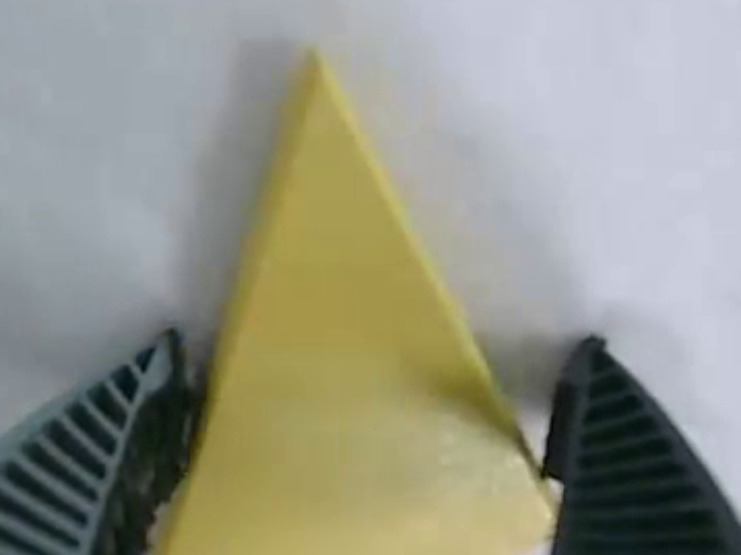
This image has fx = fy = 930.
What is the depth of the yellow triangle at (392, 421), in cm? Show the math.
True size ≈ 4.4 cm
Edge pixels: (215, 371), (528, 461)
Apparent size = √((528 - 215)² + (461 - 371)²) = 326 px
Depth = focal length · true size / apparent size = 930 · 4.4 / 326 = 12.6 cm
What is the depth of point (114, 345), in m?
0.13
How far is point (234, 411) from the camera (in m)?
0.12
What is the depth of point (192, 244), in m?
0.12
